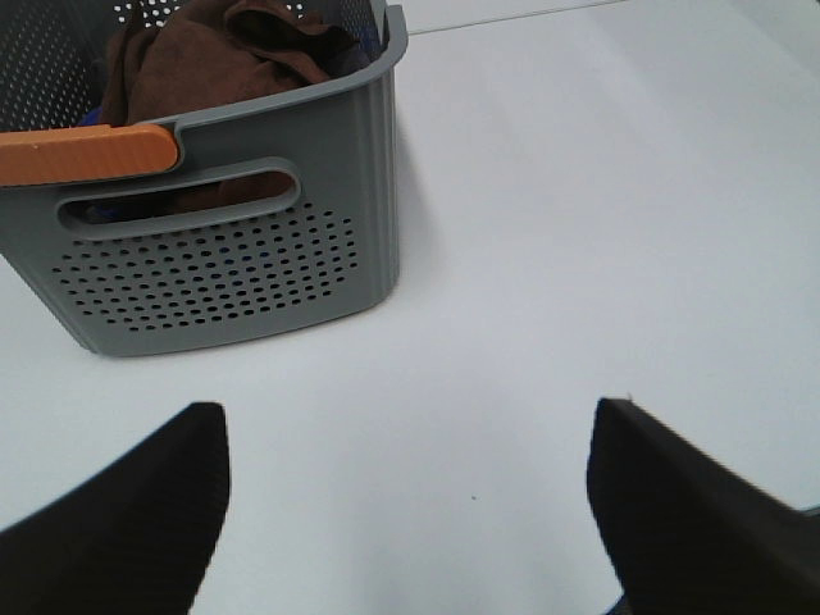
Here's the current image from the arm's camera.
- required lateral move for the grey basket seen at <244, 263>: left
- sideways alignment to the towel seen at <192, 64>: left: 14 centimetres
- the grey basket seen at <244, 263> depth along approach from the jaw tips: 25 centimetres
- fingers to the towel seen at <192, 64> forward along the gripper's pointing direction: 35 centimetres
